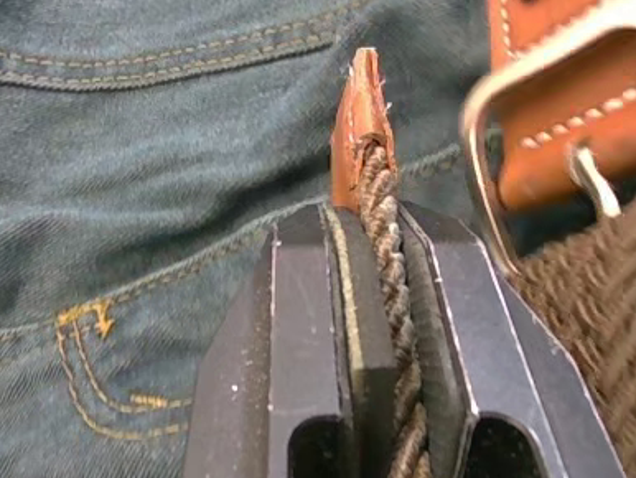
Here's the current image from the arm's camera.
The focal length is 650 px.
### which one is more distant the braided belt at (392, 309) or the buckle at (603, 134)
[A] the braided belt
[B] the buckle
[B]

### please estimate depth for pixel (178, 412)
[A] 21.8 cm
[B] 32.9 cm
[C] 14.5 cm
[C]

### Depth estimate for pixel (126, 287), please.
[A] 16.0 cm
[B] 24.9 cm
[A]

### How far away from the viewer does pixel (48, 310) sit?
[A] 16.3 cm
[B] 8.9 cm
[A]

### How long would a straight line from the braided belt at (392, 309) to the buckle at (603, 134) be?
[A] 12.2 cm
[B] 5.6 cm
[C] 26.8 cm
[D] 58.8 cm
[B]

### How far does the camera sit from pixel (155, 66)?
[A] 34.6 cm
[B] 18.9 cm
[C] 63.5 cm
[D] 10.3 cm
[B]

